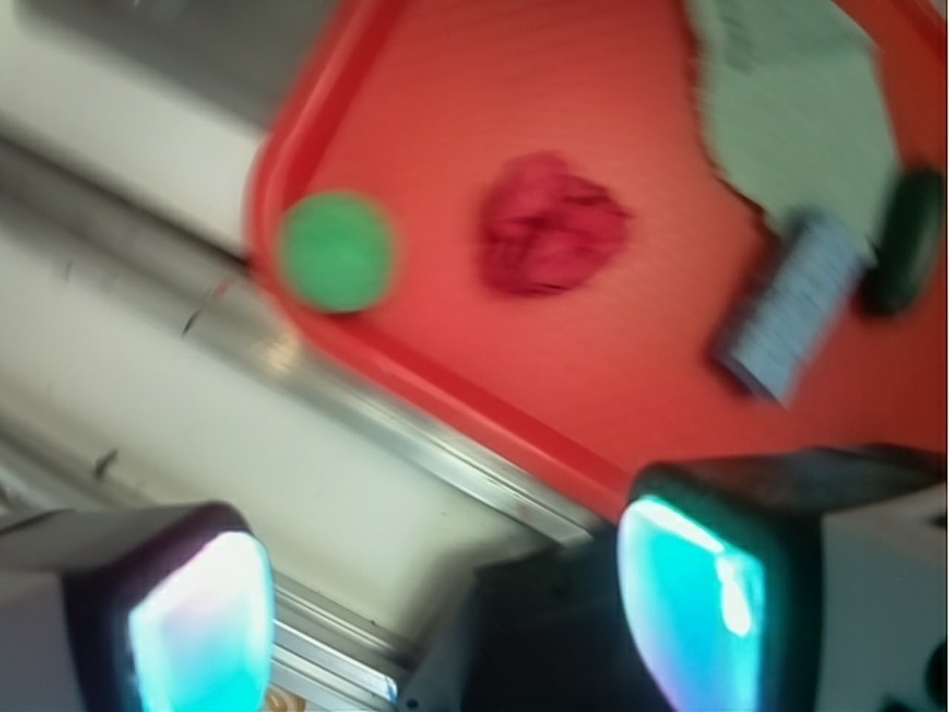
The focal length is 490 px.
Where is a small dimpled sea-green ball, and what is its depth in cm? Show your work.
Pixel: (341, 251)
Edges: (335, 195), (335, 312)
Span in pixels = 312 − 195 = 117 px
Real span ≈ 4.7 cm
Distance = focal length × real span ÷ span in pixels = 490 × 4.7 ÷ 117 = 19.7 cm
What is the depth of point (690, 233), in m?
0.22
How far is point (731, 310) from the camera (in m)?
0.22
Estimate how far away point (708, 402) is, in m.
0.23
